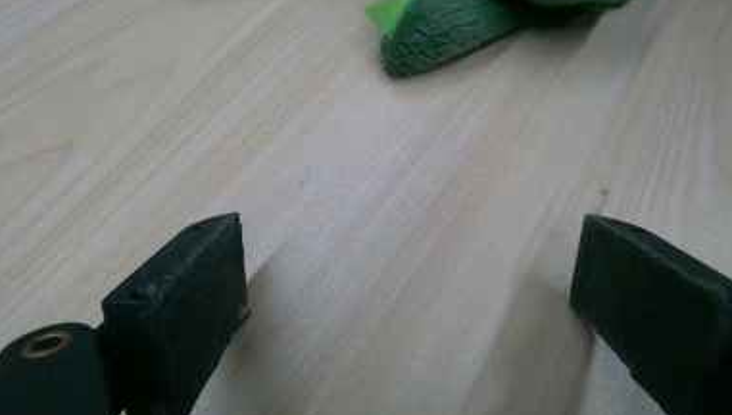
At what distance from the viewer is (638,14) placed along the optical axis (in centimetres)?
15.3

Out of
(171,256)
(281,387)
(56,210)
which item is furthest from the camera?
(56,210)

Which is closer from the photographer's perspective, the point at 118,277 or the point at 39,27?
the point at 118,277

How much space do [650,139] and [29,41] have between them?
210 mm

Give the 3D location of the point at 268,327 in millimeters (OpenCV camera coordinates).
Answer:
(-24, 29, 100)

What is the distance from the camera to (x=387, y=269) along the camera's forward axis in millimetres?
107

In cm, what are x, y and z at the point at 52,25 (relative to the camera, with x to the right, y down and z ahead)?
(-11.4, -6.6, 15.3)

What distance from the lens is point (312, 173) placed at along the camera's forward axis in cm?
12.1

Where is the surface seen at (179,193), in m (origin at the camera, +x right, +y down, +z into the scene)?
(-0.053, -0.004, 0.118)

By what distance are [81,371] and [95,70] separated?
12.6cm

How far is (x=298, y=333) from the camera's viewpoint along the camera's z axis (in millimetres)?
100

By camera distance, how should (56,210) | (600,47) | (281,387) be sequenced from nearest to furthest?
(281,387) < (56,210) < (600,47)

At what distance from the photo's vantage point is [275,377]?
95 millimetres

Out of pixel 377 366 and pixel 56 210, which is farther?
pixel 56 210

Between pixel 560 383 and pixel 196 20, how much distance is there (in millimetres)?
163

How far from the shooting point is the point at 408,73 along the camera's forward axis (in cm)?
13.7

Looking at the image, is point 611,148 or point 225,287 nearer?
point 225,287

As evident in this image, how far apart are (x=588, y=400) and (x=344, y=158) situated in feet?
0.284

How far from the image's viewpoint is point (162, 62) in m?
0.143

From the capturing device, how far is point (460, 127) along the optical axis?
0.128m

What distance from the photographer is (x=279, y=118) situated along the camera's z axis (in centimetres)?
13.1

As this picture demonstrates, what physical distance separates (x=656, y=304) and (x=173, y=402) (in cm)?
7.9

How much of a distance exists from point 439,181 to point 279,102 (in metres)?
0.057
